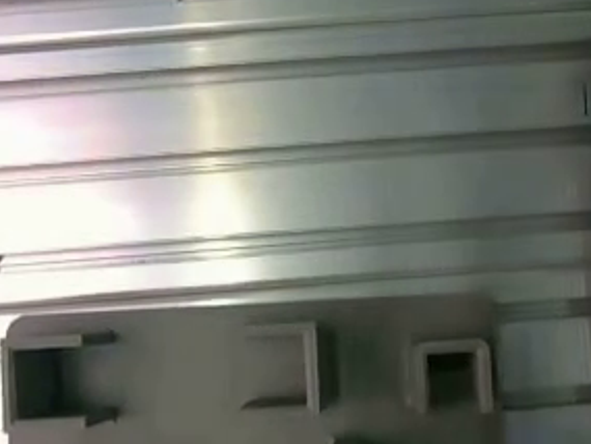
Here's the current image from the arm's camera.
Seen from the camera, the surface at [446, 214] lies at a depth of 0.37 metres.
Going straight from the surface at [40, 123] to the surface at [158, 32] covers 0.07 metres.
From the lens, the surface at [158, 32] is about 0.39 metres away.
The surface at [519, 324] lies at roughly 0.36 metres from the camera.
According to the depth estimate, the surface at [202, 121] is 0.38 metres from the camera.
